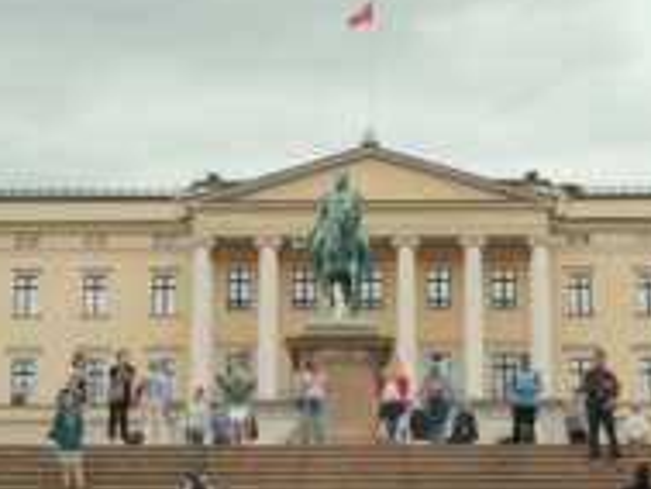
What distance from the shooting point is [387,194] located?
72.2 metres

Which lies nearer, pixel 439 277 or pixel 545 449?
pixel 545 449

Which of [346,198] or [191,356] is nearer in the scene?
[346,198]

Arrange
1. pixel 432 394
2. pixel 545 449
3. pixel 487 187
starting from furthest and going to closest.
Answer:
1. pixel 487 187
2. pixel 432 394
3. pixel 545 449

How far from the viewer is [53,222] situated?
74.6 m

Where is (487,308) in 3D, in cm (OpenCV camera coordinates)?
(713, 280, 7313)

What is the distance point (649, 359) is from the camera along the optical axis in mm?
73036

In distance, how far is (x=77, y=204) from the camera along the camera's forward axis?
2947 inches

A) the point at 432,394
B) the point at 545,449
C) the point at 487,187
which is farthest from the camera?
the point at 487,187

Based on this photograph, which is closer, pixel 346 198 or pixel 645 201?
pixel 346 198

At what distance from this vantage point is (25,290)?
7420cm

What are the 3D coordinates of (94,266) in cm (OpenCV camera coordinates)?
(-1023, 98, 7426)

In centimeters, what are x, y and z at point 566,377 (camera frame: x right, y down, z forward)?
(1050, 577, 7241)

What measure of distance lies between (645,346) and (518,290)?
240 inches

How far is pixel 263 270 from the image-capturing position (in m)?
71.4

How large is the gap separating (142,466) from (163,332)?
47717 mm

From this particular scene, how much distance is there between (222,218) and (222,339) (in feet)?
17.8

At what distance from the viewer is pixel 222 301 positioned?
73.8 m

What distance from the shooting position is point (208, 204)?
2835 inches

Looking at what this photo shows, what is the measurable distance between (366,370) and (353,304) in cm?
260

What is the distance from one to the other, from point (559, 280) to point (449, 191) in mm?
6609

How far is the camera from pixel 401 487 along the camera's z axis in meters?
25.0

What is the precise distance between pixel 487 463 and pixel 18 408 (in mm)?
48146
